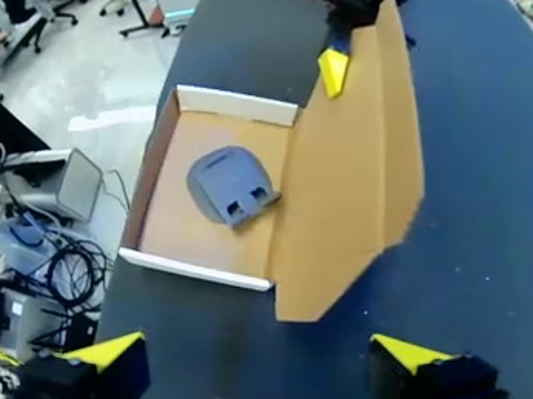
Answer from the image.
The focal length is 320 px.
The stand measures 83 mm across.
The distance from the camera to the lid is 187 mm.
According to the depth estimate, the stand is 336 mm from the camera.
